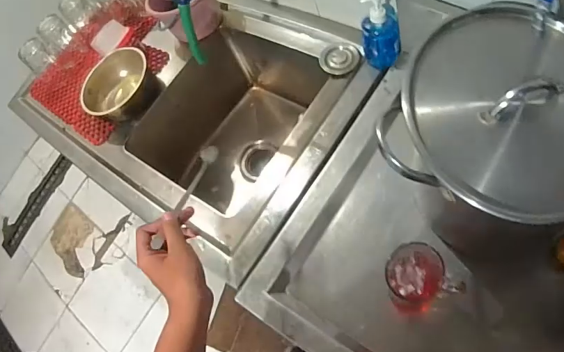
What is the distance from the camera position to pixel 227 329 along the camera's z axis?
1.536 metres

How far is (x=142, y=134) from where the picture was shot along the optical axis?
1.017 m

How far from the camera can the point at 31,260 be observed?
1929 mm

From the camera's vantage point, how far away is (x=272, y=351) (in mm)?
1421

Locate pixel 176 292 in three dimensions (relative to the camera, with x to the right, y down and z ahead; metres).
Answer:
(-0.120, 0.133, 0.467)

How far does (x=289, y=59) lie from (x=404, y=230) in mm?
724

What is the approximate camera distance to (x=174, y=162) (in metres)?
1.110

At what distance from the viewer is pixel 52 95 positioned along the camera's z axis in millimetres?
1098

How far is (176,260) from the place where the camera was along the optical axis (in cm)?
48.2

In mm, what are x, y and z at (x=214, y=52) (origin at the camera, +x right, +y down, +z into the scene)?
(-176, -329, 1101)

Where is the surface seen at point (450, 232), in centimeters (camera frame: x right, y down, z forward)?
(29.0, 9.6, 69.4)

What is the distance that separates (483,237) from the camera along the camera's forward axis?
0.680 metres

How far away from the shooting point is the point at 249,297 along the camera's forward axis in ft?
2.270
